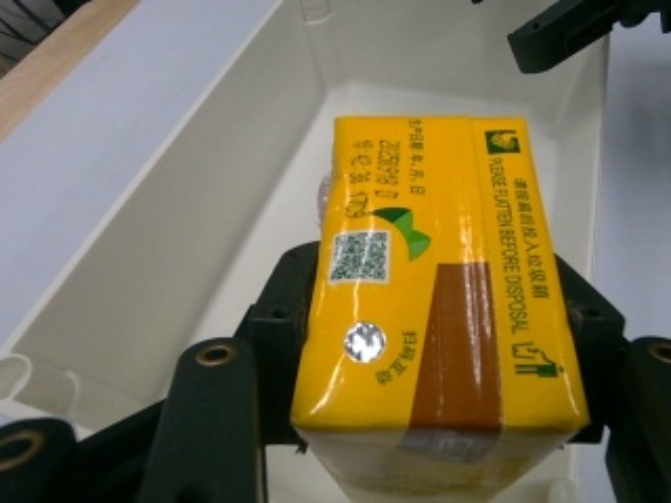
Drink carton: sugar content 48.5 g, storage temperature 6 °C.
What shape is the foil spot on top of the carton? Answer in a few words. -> Round, like a circle
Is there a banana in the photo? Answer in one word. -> No
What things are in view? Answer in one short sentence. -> A yellow drink carton is held by a black gripper over a white plastic bin, with part of another black device at the top right.
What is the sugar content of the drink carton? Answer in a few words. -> 48.5 g
Work out how far the yellow drink carton near (439, 315) is from the camera's viewpoint. (Unit: mm) Roughly is fine. Spell it out. -> seventy-three millimetres
